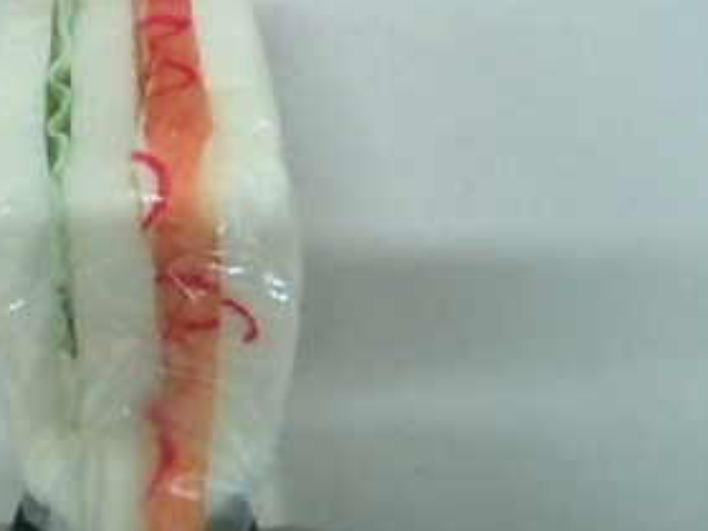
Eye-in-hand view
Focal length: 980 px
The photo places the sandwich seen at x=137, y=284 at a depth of 0.131 m.
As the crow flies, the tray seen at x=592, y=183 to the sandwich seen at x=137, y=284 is 0.172 m.
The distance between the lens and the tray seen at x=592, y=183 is 0.274 m.
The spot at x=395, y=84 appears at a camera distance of 0.256 m.
